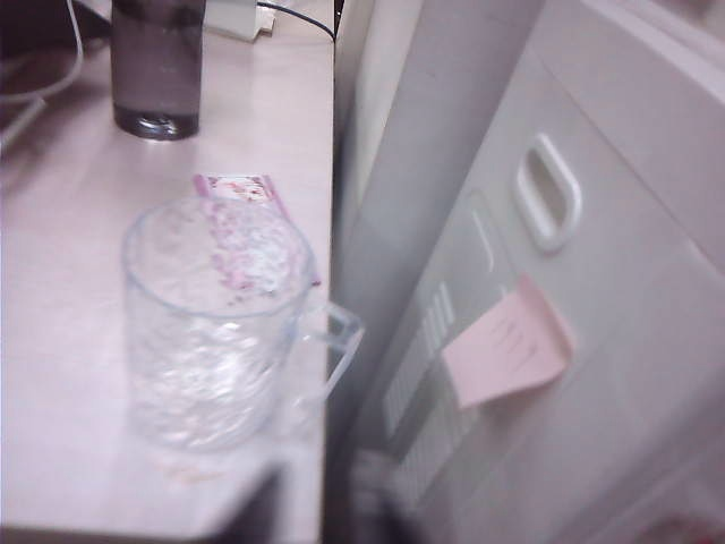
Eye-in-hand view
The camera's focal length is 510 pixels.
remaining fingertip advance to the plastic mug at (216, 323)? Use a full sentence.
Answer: Depth-wise, along the approach, the plastic mug at (216, 323) lies in front of the fingers by 10.5 cm.
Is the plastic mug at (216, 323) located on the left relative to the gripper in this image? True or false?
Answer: True
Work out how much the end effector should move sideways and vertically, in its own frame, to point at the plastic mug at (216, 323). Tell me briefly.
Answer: You'd move 5.4 cm to the left and 3.8 cm down.
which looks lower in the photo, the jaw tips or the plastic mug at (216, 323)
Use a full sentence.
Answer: The jaw tips are lower in the photo.
